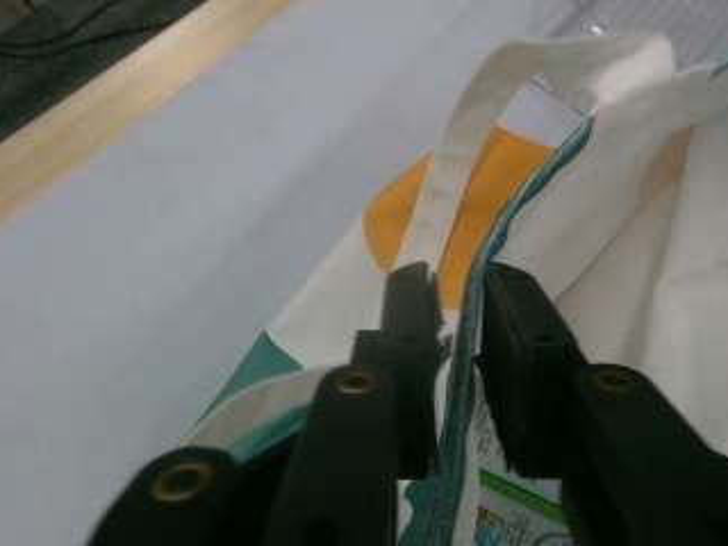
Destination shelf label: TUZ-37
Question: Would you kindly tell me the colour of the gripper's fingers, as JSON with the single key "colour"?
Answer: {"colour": "black"}

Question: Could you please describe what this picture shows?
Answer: A black two-fingered gripper is positioned at the edge of an open white fabric bag with orange and green patches, which lies on a pale surface with a light wooden edge.

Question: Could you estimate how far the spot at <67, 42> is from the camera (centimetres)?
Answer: The depth is 135.2 centimeters.

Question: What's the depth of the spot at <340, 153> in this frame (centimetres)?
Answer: It's roughly 33.1 centimeters from the lens.

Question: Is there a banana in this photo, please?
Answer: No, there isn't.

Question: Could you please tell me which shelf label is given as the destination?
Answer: The destination shelf label is TUZ-37.

